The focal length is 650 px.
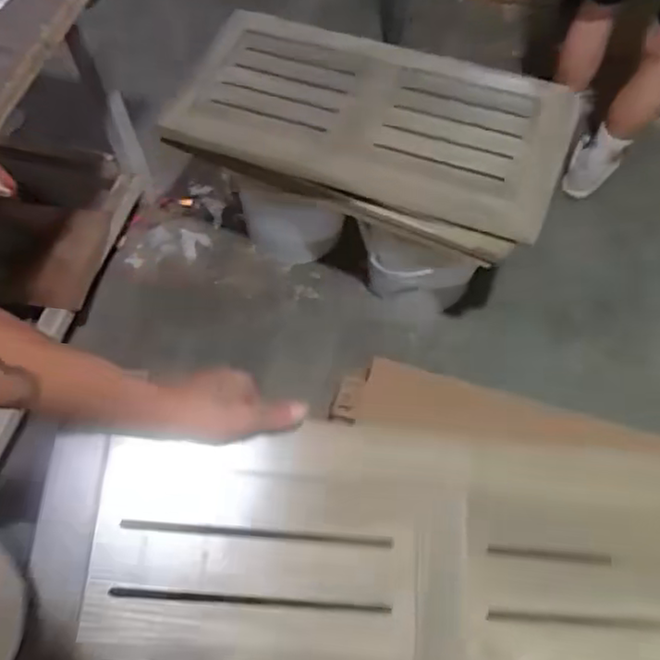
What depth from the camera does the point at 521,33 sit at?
6.906 ft

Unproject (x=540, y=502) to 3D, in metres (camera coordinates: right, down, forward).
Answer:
(0.215, 0.176, 0.681)

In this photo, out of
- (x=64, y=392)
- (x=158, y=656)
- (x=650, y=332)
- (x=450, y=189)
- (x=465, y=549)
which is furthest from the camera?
(x=650, y=332)

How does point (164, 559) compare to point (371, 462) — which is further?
point (371, 462)

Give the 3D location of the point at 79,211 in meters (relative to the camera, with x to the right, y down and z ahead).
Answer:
(-0.635, -0.302, 1.608)

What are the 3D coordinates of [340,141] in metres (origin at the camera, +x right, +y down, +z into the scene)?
(0.020, -0.362, 1.231)

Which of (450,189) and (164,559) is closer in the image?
(164,559)

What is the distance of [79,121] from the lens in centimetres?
168.0

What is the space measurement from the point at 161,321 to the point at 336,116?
2.277ft

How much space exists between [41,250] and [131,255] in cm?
22.3

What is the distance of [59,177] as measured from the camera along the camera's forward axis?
1650 millimetres

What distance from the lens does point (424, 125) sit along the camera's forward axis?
1249mm

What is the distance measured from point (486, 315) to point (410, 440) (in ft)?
3.273

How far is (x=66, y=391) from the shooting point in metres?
0.517

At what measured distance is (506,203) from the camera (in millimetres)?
1169

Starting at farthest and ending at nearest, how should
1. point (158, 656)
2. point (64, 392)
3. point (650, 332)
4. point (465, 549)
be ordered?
1. point (650, 332)
2. point (465, 549)
3. point (158, 656)
4. point (64, 392)

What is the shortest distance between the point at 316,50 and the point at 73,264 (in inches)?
31.27

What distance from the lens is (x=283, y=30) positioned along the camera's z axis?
1.375m

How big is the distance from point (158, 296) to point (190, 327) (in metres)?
0.127

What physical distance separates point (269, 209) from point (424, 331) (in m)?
0.499

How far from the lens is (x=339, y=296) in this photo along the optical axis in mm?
1627

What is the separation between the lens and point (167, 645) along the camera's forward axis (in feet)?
1.898

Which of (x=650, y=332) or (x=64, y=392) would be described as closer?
(x=64, y=392)
